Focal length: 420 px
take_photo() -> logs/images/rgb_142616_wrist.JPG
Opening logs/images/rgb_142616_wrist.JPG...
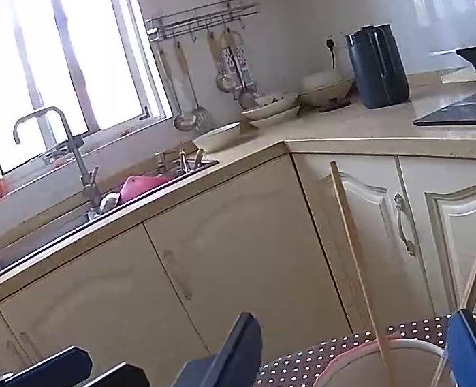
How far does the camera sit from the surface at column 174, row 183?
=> 1.082 meters.
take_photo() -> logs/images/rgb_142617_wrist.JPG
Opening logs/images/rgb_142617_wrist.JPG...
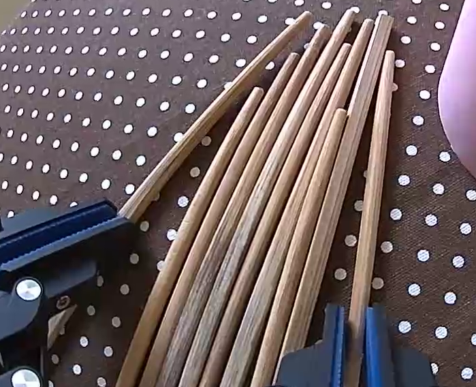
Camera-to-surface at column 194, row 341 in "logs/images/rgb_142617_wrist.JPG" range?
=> 0.120 meters.
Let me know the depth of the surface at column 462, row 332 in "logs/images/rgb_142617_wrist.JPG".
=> 0.103 meters.
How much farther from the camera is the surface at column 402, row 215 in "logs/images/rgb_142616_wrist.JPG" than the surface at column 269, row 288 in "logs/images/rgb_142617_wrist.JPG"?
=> 0.696 meters.
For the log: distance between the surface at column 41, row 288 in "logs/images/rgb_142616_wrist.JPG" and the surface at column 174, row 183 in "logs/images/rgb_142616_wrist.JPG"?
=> 0.431 meters.
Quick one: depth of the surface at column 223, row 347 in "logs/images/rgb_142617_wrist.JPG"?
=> 0.118 meters.
